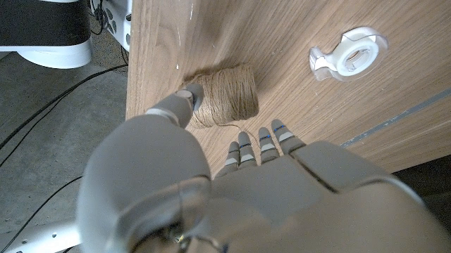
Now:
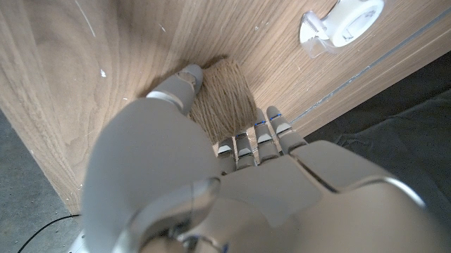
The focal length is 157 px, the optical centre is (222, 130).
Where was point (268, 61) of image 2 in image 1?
[285, 80]
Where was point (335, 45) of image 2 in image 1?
[341, 73]
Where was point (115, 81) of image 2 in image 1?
[182, 72]
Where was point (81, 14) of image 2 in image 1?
[178, 33]
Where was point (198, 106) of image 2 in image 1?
[221, 89]
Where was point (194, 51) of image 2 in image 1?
[229, 62]
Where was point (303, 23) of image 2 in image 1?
[310, 55]
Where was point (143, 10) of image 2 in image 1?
[205, 35]
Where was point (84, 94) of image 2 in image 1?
[165, 77]
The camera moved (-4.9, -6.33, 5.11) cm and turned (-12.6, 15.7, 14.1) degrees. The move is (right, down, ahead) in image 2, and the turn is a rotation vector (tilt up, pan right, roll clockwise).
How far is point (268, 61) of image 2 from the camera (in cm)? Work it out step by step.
In image 1: (285, 80)
Lens distortion: small, but non-square pixels can throw off triangulation
Estimated depth ~ 18.7 cm
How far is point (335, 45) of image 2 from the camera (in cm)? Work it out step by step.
In image 1: (341, 73)
Lens distortion: small, but non-square pixels can throw off triangulation
Estimated depth ~ 16.9 cm
